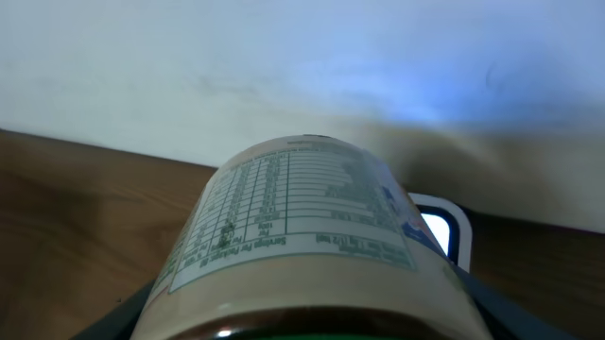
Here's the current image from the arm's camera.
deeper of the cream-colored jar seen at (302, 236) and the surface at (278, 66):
surface at (278, 66)
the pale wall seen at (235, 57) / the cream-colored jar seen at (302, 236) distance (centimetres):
17.6
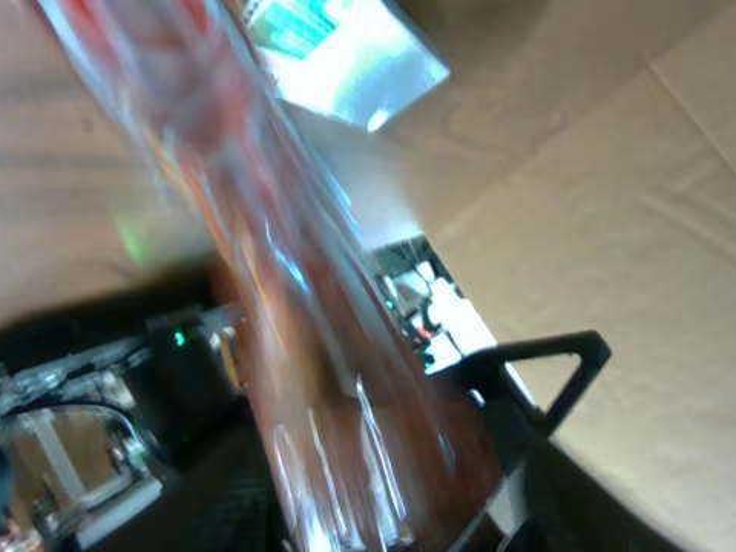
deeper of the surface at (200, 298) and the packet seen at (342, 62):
surface at (200, 298)
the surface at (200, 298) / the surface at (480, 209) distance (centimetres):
52.3
